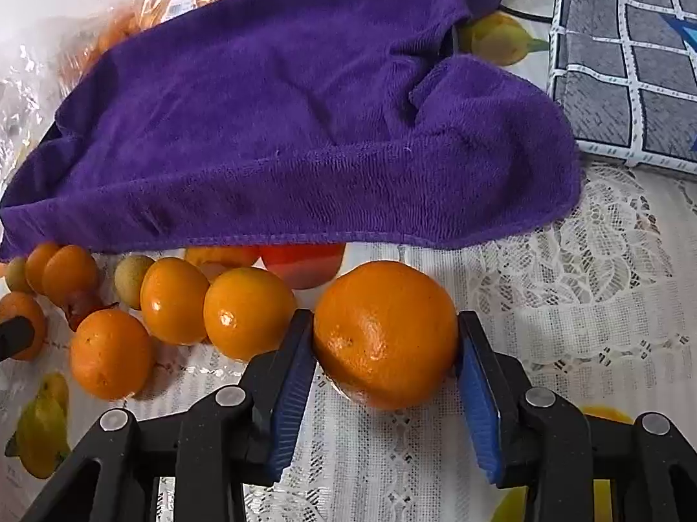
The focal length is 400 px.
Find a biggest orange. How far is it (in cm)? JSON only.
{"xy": [386, 321], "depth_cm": 9.6}
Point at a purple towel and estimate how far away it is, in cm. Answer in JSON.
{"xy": [296, 110], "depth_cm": 20.2}
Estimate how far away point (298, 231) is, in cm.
15.7
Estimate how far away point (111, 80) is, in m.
0.297
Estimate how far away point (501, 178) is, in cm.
13.0
